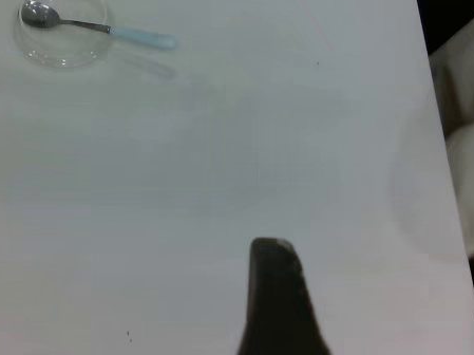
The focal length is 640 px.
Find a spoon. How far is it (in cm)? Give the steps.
Location: (39, 16)
Opposite edges: (20, 9), (172, 49)
Size in the image = √((172 − 20)² + (49 − 9)²) = 157 px
Real size ≈ 13.7 cm
Distance from the camera = focal length × real size / size in the image = 640 × 13.7 / 157 = 55.8 cm
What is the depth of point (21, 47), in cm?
54.8
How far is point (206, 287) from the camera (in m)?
0.460
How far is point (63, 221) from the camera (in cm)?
47.5
